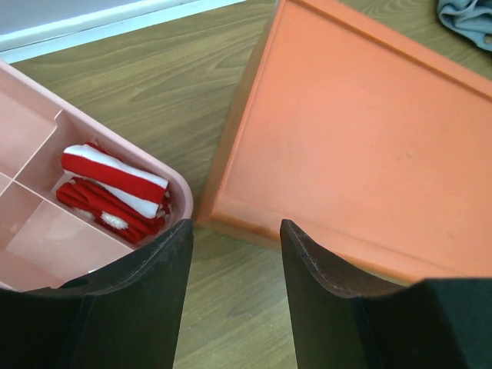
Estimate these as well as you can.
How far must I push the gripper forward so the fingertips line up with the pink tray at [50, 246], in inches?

1.9 inches.

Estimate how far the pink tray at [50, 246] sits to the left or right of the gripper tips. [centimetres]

Left: 16.9 centimetres.

